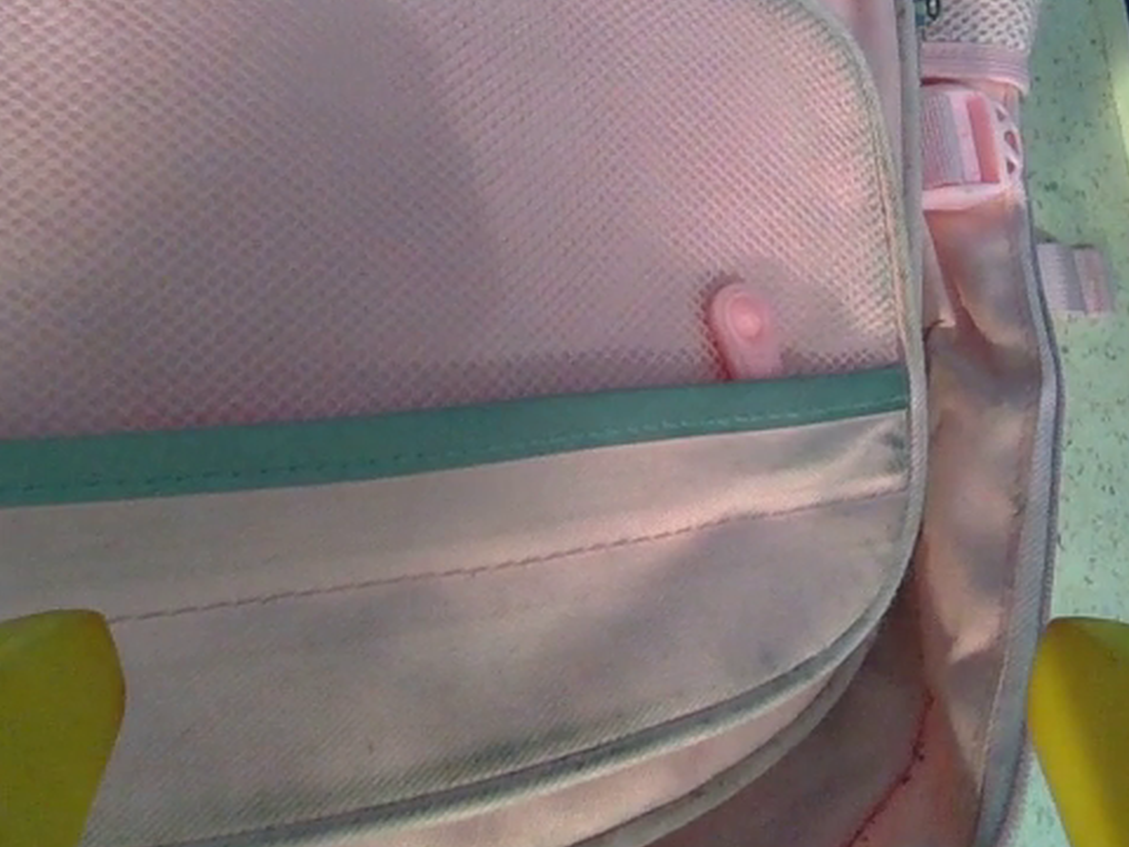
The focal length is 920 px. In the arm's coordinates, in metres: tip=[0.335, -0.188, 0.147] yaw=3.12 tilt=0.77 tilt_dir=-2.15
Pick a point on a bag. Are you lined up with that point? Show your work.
Bag: pixel (455, 285)
Where the gripper would land if lowered vertically: (399, 598)
Offset right in the picture ≈ 0.009 m
Offset up in the picture ≈ 0.053 m
Picture right, in the arm's axes = (cos(yaw), sin(yaw)) = (cos(3.12), sin(3.12)) = (-1.000, 0.022)
Picture up, in the arm's axes = (-sin(yaw), cos(yaw)) = (-0.022, -1.000)
Move = offset right × picture right + offset up × picture up = 0.009 × (-1.000, 0.022) + 0.053 × (-0.022, -1.000) = (-0.010, -0.053) m
New position = tip + move = (0.335, -0.188) + (-0.010, -0.053) = (0.325, -0.241) m
Length of the move = √((-0.010)² + (-0.053)²) = 0.054 m
Lined up (within 0.02 m)? 0.054 ≥ 0.02, so no
